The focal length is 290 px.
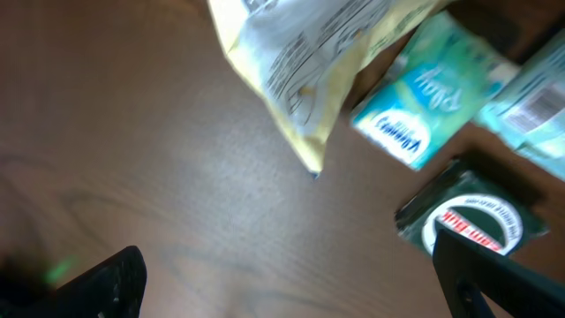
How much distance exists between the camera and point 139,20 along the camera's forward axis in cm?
20.3

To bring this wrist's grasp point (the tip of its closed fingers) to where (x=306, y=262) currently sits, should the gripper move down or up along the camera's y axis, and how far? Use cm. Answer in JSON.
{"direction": "down", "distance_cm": 5.7}

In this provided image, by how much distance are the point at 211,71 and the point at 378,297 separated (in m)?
0.23

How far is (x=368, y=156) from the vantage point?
8.10 inches

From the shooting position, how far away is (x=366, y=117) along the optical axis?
16.7 centimetres

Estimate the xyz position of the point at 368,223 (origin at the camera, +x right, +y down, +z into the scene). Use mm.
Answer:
(70, 52, 225)

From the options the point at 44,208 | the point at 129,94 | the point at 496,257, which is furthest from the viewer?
the point at 44,208

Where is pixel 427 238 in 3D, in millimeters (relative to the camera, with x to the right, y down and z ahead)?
(99, 55, 191)

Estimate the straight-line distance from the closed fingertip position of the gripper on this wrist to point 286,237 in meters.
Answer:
0.15

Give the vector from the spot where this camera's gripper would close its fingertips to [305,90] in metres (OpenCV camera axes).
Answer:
(0.011, -0.064, 0.032)

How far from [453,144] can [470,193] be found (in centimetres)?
3.5

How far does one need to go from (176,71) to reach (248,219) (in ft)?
0.43

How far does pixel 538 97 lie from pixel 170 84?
0.751ft

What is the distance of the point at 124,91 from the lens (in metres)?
0.23

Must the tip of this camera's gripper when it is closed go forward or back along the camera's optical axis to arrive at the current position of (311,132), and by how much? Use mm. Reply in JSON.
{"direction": "forward", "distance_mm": 45}

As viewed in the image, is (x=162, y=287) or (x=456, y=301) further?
(x=162, y=287)

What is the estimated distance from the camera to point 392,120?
0.16m

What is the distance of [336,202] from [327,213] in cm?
1.2

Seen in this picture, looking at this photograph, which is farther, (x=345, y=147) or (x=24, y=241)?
(x=24, y=241)

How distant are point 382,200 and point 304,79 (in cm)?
13.3

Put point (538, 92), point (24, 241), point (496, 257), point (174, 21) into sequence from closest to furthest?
point (496, 257) → point (538, 92) → point (174, 21) → point (24, 241)

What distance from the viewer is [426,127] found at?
159mm

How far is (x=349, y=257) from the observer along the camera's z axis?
239mm

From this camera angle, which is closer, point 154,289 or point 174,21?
point 174,21

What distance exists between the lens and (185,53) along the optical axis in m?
0.20

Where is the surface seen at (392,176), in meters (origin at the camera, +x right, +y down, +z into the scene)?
(0.081, 0.013, 0.207)

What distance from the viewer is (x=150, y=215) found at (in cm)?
26.9
